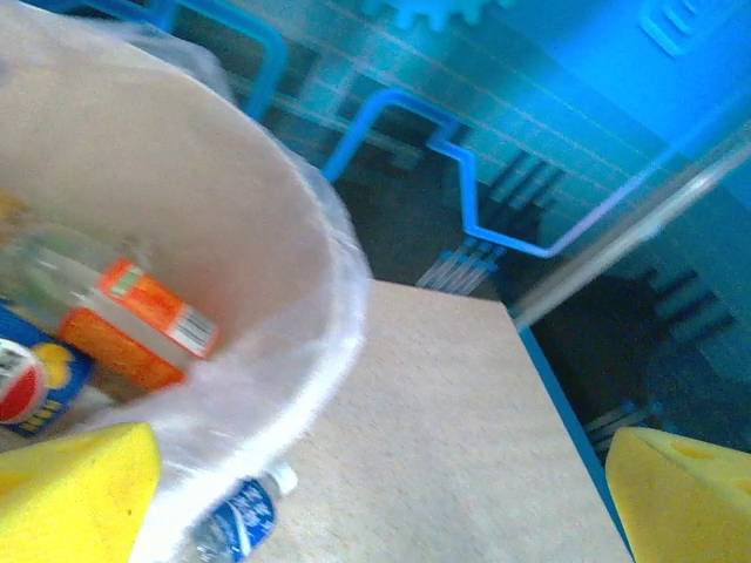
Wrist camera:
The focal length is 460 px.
If the camera panned right, would the orange-labelled bottle @ <141, 332>'s distance from the centre of the view grow?
=> Yes.
If the bin @ <252, 199> were slid sideways to the nearer side edge of the photo, which edge would it reach, left or right?
=> Left.
Is the blue-labelled bottle @ <232, 524> inside a full-height crop that spans from the image's left edge to the gripper?
=> Yes.
If the blue-labelled bottle @ <232, 524> were pushed a little toward the left edge of the frame, would it get farther from the centre?
=> Yes.
